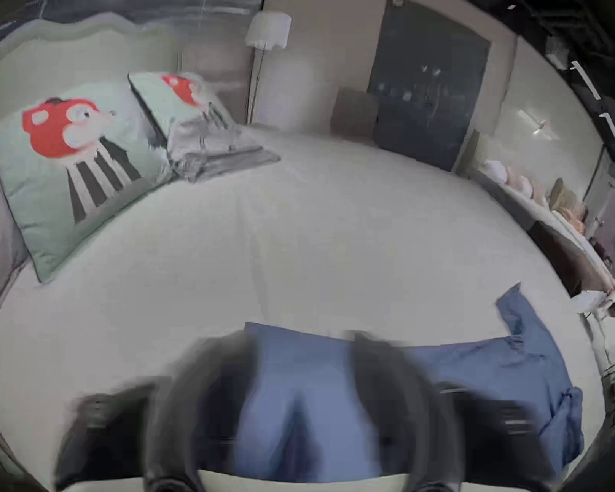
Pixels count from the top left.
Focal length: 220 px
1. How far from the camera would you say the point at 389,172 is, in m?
About 0.782 metres
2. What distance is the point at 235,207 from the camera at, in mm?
About 416 millimetres
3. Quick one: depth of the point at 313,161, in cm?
About 70.7 centimetres
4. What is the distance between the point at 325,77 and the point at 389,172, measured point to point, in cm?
About 198.4 centimetres
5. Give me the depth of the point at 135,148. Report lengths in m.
About 0.349 metres
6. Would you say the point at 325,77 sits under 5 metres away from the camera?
Yes
